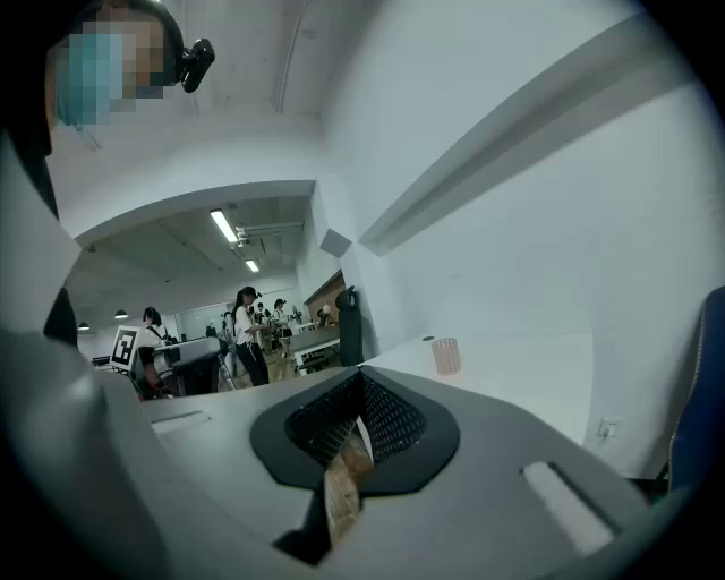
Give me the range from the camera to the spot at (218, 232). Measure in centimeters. 302 cm
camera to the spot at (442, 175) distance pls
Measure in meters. 0.63 m
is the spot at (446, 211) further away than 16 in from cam yes
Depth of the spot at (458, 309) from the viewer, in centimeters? 78 cm
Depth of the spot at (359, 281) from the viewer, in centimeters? 129 cm
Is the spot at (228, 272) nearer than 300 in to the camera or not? yes
